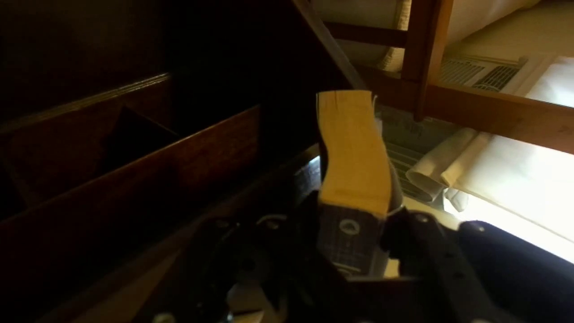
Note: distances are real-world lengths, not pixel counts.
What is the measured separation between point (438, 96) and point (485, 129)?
11.8 centimetres

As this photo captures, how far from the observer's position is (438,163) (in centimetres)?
62.0

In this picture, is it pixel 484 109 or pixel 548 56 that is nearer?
pixel 484 109

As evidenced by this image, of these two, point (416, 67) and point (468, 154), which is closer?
point (468, 154)

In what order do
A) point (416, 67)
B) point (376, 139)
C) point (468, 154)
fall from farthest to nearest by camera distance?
point (416, 67) → point (468, 154) → point (376, 139)

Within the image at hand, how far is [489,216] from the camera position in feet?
1.815

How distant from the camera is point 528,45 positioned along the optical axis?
1.131 metres

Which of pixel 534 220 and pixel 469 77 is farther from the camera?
pixel 469 77

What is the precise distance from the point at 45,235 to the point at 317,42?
263 mm

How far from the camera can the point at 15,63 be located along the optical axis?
29.5cm

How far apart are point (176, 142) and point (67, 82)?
14.4 cm

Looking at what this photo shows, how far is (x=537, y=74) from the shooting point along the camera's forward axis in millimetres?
922

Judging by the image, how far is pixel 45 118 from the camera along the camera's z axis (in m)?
0.323

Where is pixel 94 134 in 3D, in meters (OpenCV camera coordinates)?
(-0.212, -0.031, 0.358)

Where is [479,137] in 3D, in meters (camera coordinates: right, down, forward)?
(0.388, -0.052, 0.671)

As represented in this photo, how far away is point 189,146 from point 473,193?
0.481 meters

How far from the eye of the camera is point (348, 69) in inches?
11.63

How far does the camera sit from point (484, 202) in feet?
1.817

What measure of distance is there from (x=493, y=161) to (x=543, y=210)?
0.407ft

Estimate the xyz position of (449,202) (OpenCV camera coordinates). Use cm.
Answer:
(28.8, 7.0, 59.2)

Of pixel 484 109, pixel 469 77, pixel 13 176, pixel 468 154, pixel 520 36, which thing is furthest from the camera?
pixel 520 36

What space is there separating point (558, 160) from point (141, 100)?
702 mm

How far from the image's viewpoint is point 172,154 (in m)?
0.289
